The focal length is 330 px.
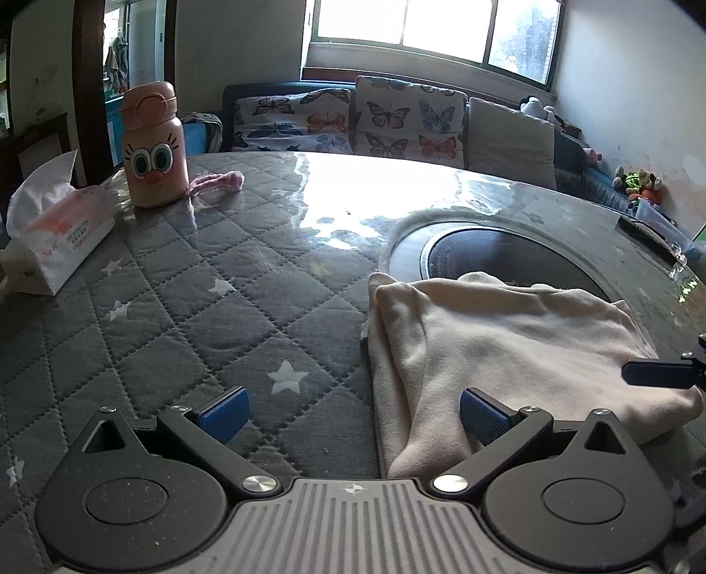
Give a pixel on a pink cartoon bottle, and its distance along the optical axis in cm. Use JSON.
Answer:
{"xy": [152, 146], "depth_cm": 28.3}

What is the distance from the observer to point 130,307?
0.212m

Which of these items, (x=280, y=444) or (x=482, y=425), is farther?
(x=280, y=444)

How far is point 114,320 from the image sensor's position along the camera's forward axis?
20.1cm

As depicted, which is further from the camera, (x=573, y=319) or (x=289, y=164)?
(x=289, y=164)

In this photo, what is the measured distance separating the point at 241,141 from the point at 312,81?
58.4 centimetres

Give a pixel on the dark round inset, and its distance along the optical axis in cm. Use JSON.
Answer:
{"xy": [508, 256], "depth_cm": 33.2}

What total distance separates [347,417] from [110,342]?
0.568ft

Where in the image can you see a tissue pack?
(52, 243)

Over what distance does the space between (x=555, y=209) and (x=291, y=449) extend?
1.824 ft

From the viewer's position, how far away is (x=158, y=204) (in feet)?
1.087

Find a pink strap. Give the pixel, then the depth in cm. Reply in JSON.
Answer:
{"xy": [220, 181], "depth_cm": 34.9}

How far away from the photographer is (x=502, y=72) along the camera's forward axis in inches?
78.96

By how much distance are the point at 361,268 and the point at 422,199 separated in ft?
0.613

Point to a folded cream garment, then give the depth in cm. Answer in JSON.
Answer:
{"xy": [508, 349], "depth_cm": 19.1}

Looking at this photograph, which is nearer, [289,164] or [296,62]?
[289,164]

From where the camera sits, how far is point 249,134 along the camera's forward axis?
4.631 feet

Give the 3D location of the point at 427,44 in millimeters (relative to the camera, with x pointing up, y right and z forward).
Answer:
(2099, 563, 1928)

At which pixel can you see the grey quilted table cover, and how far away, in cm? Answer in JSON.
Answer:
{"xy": [185, 309], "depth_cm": 21.9}

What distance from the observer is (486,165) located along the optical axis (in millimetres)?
1633

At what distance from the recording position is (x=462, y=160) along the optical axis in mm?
1632

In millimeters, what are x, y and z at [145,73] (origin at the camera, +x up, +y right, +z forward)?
(2709, -2402, 2430)

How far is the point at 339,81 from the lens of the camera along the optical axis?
1667mm
